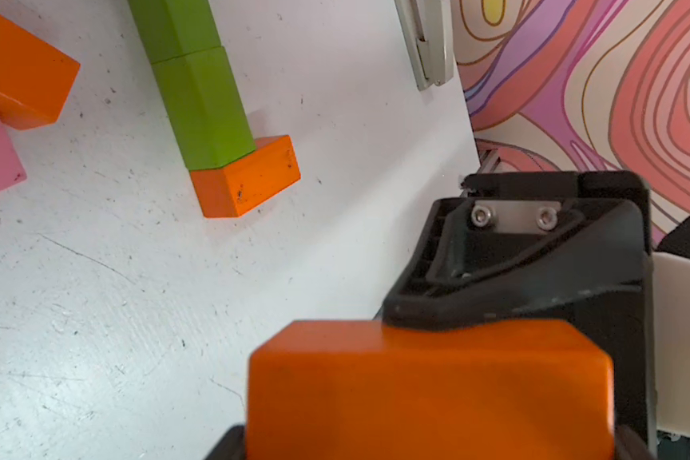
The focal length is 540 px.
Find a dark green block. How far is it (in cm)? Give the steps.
Position in the image: (198, 87)
Opposite edges: (170, 121), (240, 98)
Size in the image = sqrt((240 - 170)^2 + (121 - 98)^2) = 74 px
Physical size: about 4.0 cm
Depth = focal length * physical size / size in the image = 540 * 4.0 / 74 = 29.2 cm
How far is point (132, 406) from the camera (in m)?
0.278
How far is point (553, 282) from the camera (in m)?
0.131
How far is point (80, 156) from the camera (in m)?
0.264
